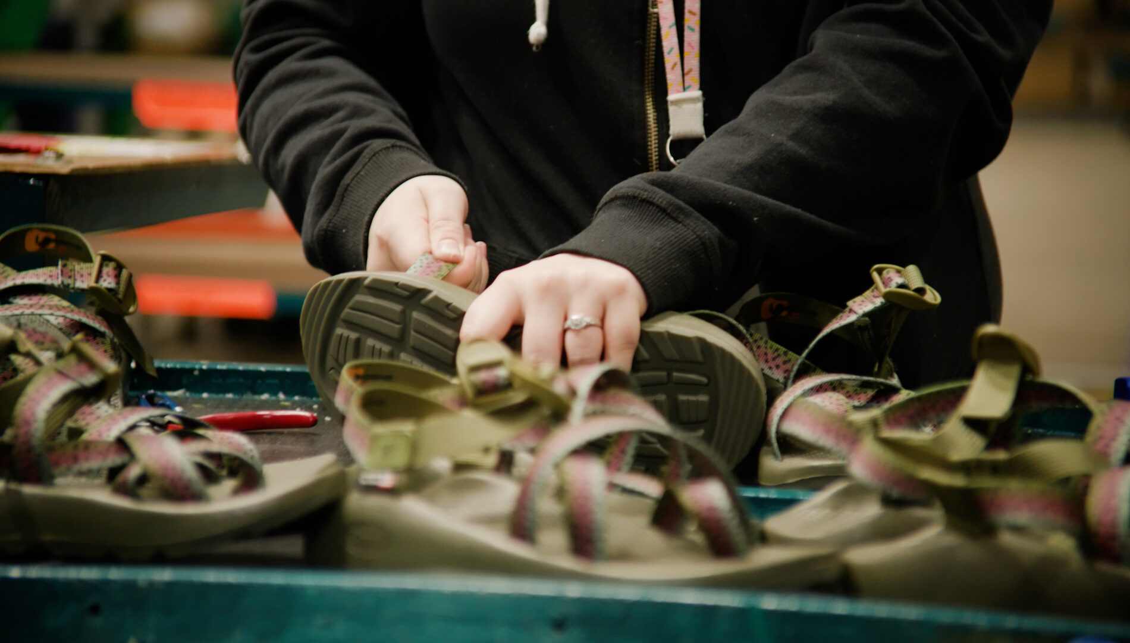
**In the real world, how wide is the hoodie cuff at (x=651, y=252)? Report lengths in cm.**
It measures about 8 cm.

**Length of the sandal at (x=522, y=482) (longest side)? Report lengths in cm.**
It's 23 cm long.

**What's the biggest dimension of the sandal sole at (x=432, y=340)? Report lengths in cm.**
Approximately 27 cm.

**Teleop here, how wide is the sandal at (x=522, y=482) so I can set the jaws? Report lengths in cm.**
9 cm, roughly.

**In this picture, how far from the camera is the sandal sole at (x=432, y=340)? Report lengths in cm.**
Somewhere near 71 cm.

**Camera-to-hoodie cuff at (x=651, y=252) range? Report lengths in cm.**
Its depth is about 70 cm.

